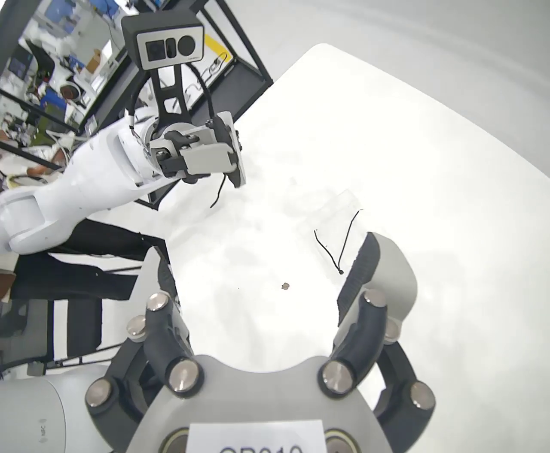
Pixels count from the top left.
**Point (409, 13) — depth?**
103.9 cm

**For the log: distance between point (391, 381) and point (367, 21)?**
178.0 cm

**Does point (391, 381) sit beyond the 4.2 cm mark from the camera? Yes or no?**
Yes

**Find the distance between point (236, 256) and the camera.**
40.1 cm

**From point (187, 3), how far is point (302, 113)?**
54.8 cm

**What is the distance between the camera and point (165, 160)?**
18.0 cm

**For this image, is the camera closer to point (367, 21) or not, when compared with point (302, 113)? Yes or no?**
No

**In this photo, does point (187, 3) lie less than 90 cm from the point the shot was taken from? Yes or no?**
Yes

